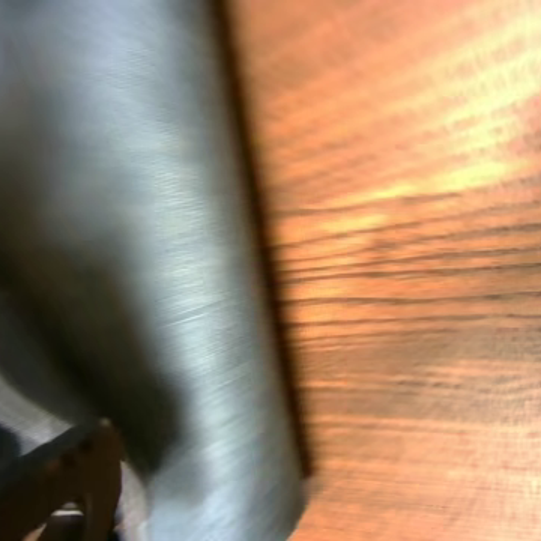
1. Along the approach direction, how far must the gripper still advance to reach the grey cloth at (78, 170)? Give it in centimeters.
12cm.
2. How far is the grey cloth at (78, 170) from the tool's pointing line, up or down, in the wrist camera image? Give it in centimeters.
3cm up.
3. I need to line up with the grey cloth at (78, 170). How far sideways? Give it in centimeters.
11cm to the left.
